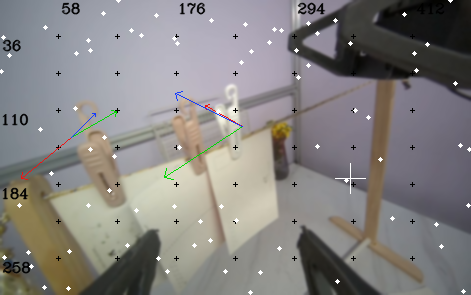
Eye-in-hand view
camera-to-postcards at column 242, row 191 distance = 210 mm
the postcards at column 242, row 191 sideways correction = Right: 14 mm
